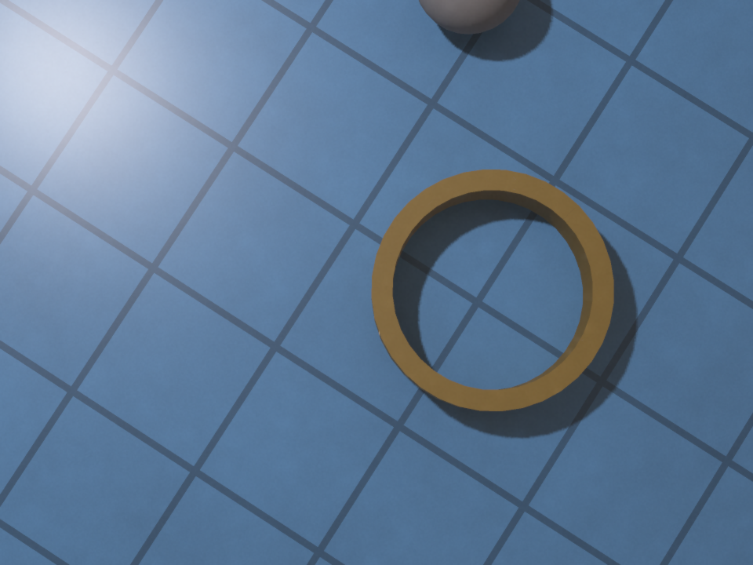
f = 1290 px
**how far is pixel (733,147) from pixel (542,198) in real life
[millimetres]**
87

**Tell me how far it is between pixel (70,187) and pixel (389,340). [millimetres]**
144

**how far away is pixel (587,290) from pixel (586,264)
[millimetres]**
11

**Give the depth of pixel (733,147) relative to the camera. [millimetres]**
519

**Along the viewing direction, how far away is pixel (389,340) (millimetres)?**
489

